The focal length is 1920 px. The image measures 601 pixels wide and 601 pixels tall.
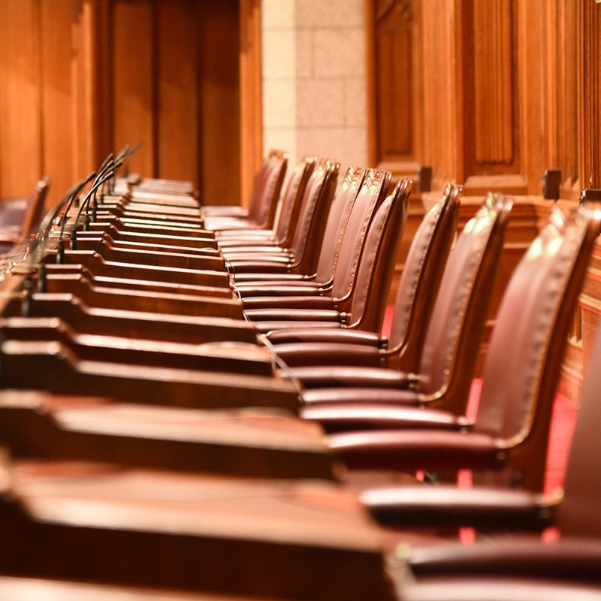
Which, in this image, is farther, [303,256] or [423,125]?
[423,125]

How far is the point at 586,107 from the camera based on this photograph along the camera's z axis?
8.23 m

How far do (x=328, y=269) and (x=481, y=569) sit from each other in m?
4.94

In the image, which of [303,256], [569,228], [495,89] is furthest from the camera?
[495,89]

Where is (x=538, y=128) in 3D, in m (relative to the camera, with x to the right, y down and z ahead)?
(1.17, -0.85, 9.46)

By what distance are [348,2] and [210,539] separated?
1261cm

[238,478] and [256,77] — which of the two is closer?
[238,478]

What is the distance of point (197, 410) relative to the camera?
108 inches

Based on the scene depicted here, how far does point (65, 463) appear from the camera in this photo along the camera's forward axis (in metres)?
2.08

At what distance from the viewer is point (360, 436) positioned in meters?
3.38

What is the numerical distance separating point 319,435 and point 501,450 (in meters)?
1.08

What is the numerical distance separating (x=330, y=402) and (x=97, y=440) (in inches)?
75.7

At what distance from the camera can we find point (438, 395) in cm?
425

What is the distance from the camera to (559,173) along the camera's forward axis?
8.80 metres

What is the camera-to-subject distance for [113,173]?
8.93 metres

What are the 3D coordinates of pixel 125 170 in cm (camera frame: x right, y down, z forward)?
(-130, -96, 1428)

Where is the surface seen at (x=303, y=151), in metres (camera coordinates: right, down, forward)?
(0.03, -1.12, 14.42)

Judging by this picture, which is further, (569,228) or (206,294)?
(206,294)

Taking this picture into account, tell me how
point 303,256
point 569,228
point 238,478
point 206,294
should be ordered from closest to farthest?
1. point 238,478
2. point 569,228
3. point 206,294
4. point 303,256

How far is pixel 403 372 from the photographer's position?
16.1 feet

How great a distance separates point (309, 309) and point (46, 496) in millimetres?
4444

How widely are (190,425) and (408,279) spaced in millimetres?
2726

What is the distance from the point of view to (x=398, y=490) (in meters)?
2.77
